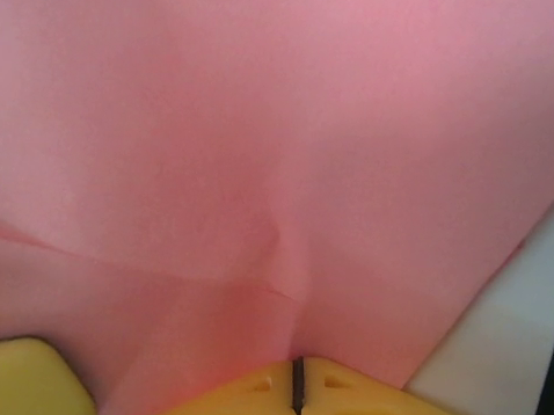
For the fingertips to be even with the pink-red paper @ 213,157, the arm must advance 0.4 in.
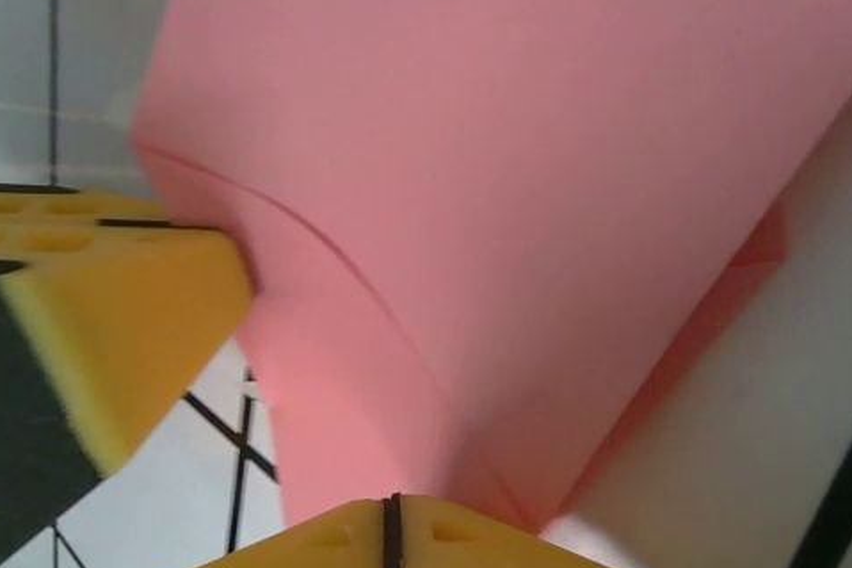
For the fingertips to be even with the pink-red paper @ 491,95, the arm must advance 1.0 in.
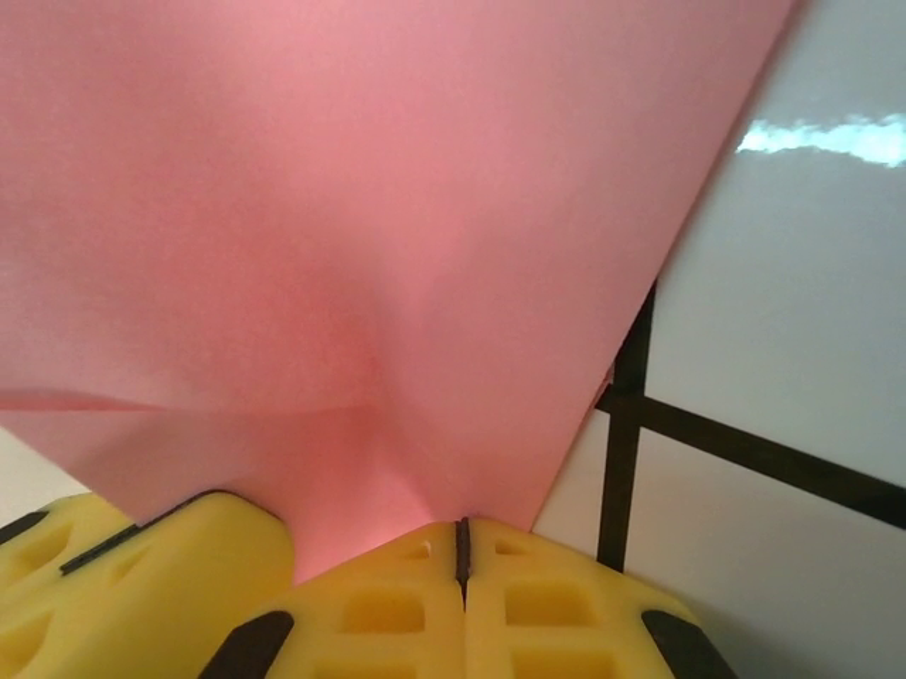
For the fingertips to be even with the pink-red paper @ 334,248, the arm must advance 0.2 in.
